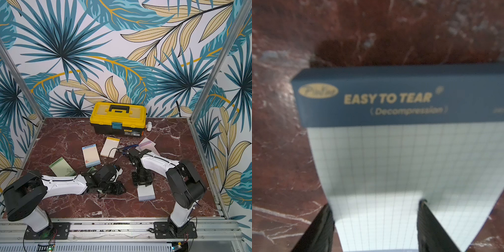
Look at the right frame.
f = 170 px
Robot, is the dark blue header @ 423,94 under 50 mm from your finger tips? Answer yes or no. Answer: no
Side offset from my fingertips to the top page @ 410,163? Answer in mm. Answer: 16 mm right
